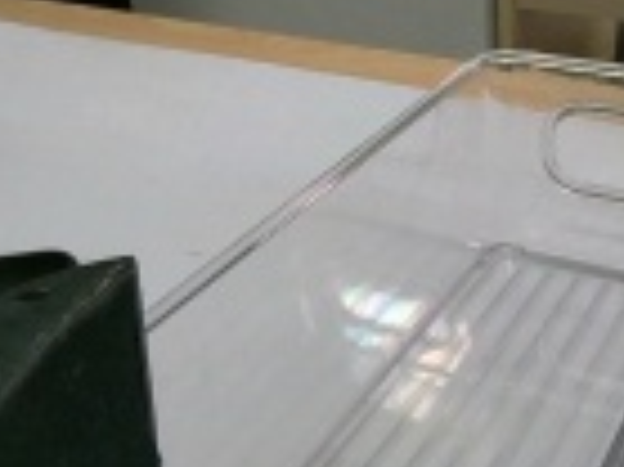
The depth at the spot at pixel x=608, y=78 is two hundred eighty-nine millimetres.
Measured in 3D, the distance from the spot at pixel x=320, y=460 to the spot at pixel x=136, y=419 is one hundred sixty-seven millimetres.
The distance from the spot at pixel x=527, y=177 to the spot at pixel x=608, y=78 is fifty millimetres.
The distance of the spot at pixel x=455, y=428 from the spot at pixel x=383, y=141 is about eighty-one millimetres.
